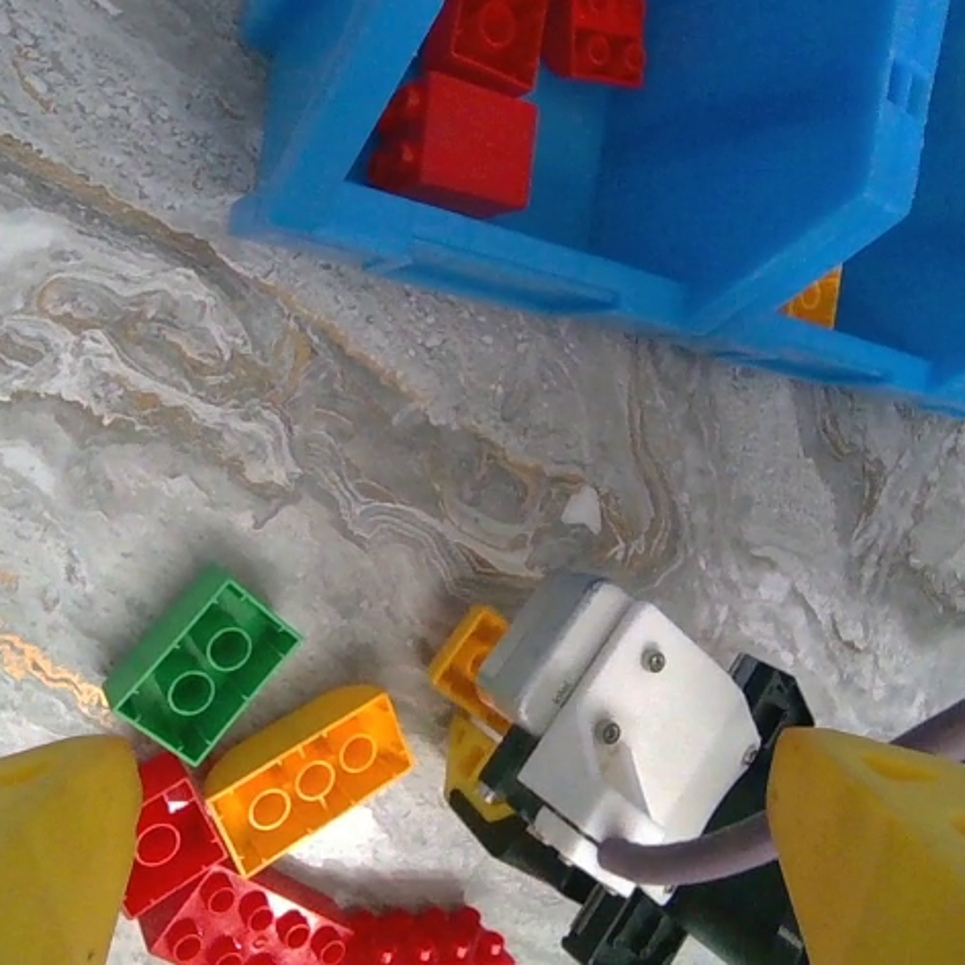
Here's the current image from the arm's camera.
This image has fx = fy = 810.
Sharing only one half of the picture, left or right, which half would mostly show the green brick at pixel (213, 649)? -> left
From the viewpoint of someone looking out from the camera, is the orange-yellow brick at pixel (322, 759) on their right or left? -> left
